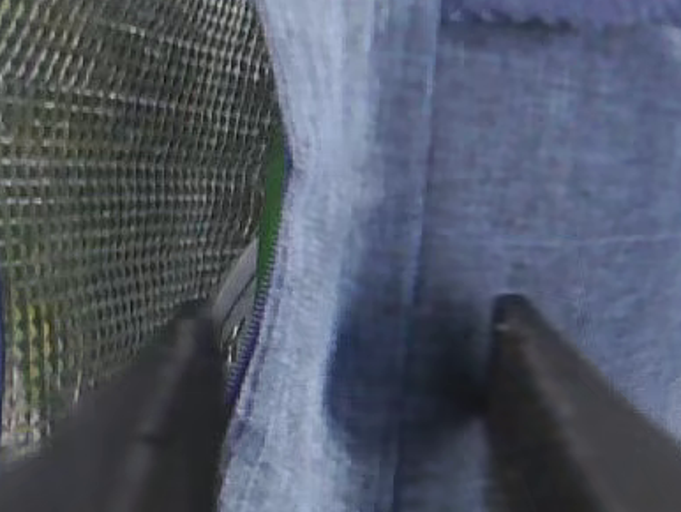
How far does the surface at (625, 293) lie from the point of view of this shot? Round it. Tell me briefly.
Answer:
Estimated at 15 cm.
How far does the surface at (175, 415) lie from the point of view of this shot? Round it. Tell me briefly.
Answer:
Estimated at 9 cm.
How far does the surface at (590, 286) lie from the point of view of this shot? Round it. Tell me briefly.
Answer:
Estimated at 14 cm.
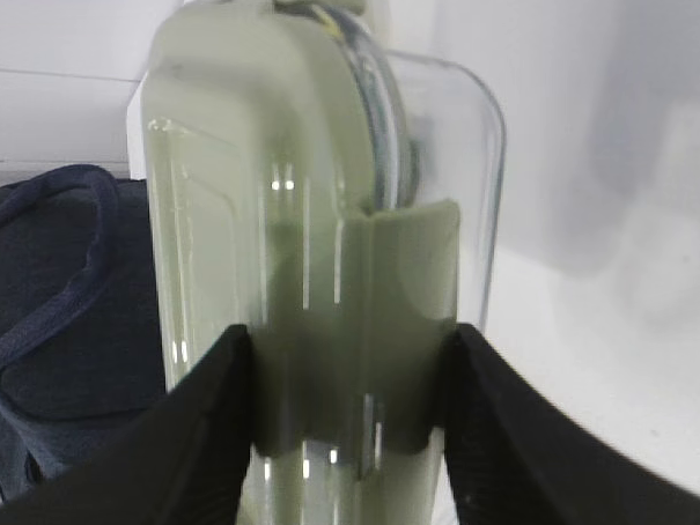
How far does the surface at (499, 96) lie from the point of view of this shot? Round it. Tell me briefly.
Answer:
Estimated at 24 cm.
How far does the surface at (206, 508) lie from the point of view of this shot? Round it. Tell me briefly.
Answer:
Estimated at 8 cm.
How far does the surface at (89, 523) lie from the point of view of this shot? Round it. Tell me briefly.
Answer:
Estimated at 6 cm.
